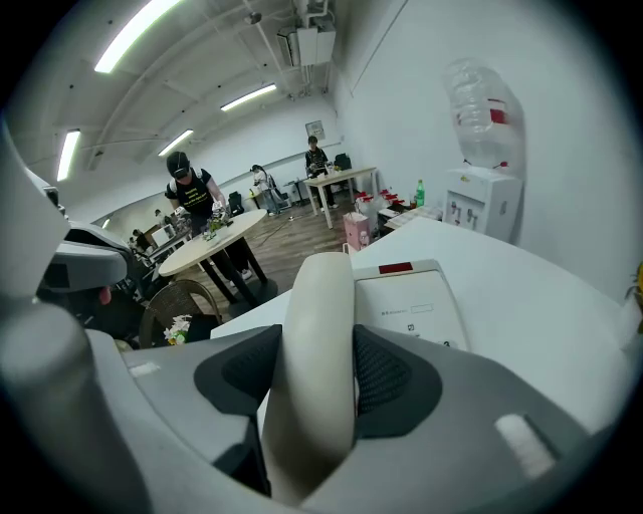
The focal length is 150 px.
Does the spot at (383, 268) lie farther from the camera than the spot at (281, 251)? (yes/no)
no

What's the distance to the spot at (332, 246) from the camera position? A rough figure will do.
2.0 meters

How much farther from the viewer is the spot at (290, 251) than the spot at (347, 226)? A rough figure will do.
0.9 meters

